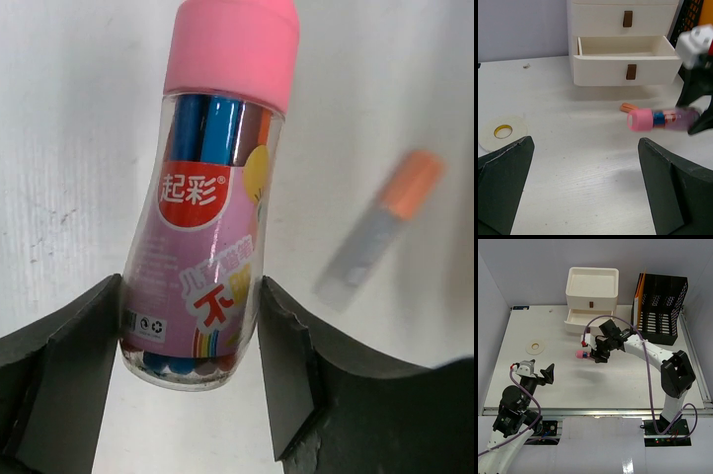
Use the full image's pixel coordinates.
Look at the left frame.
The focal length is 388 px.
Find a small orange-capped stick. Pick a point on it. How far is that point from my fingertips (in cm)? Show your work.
Where the fingertips would meet: pixel (190, 285), depth ≈ 14.9 cm
Small orange-capped stick: pixel (379, 227), depth ≈ 27.1 cm
Forward = object depth − fingertip depth = 27.1 − 14.9 = 12.2 cm
Right of the fingertips ≈ 12.8 cm
Down from the fingertips ≈ -2.7 cm
Straight-line distance = √(forward² + right² + down²) = √(12.2² + 12.8² + (-2.7)²) = 17.9 cm
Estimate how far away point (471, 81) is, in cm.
26.1
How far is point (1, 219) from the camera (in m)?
0.24
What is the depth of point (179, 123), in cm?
12.2
